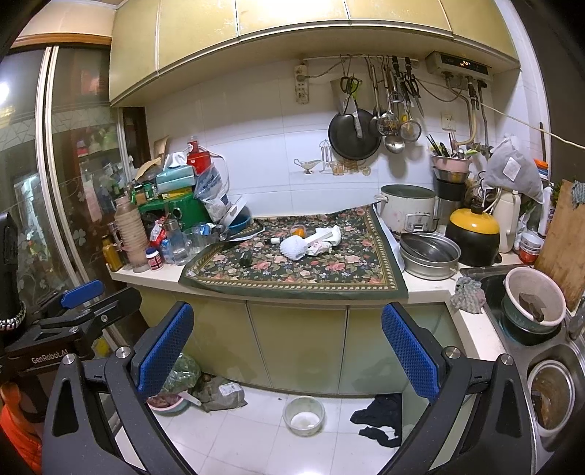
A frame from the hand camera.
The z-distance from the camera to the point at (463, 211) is 609 millimeters.
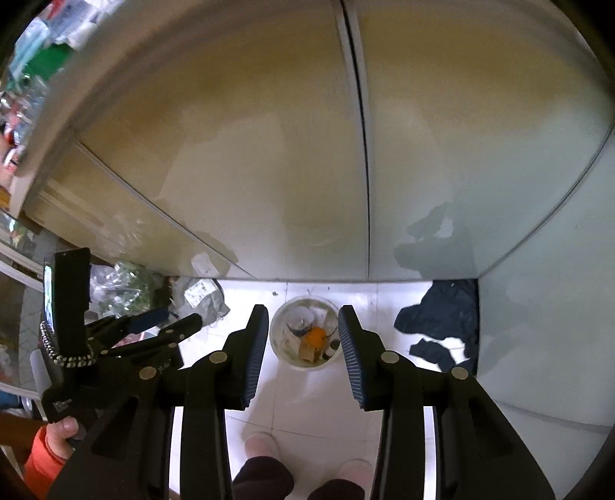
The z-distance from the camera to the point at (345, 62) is 120 millimeters.
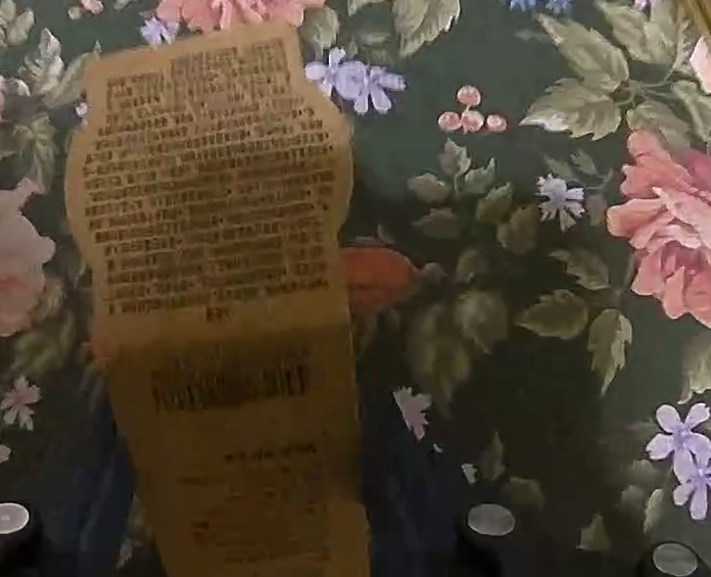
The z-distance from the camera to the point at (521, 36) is 158 millimeters.
